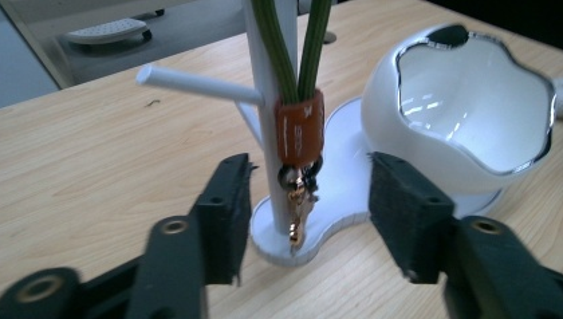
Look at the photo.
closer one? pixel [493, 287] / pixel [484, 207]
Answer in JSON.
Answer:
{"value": "pixel [493, 287]"}
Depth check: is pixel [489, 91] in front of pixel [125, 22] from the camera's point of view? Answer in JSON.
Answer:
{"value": true}
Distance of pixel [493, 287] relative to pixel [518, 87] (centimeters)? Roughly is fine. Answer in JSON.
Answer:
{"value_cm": 25}
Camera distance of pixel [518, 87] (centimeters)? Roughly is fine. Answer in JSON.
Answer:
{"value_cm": 23}
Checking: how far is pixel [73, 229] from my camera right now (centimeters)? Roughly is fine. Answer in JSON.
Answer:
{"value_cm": 24}
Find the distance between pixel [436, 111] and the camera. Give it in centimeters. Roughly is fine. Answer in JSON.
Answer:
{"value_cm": 27}
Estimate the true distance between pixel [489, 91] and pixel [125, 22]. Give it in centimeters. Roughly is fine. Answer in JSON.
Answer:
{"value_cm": 189}
